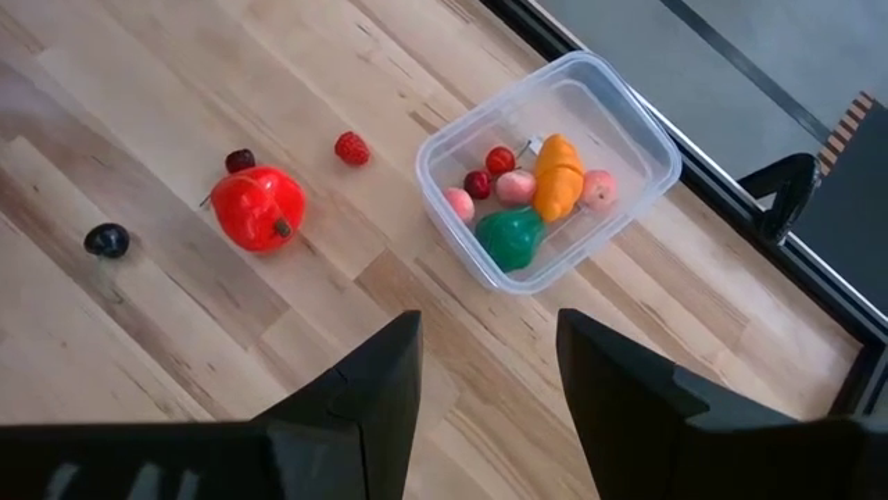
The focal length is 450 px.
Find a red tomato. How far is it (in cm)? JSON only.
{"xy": [257, 199], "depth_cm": 29.6}
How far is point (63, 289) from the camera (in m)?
0.307
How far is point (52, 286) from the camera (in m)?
0.306
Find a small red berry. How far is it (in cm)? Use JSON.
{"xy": [353, 150], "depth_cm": 35.2}
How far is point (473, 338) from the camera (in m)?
0.351
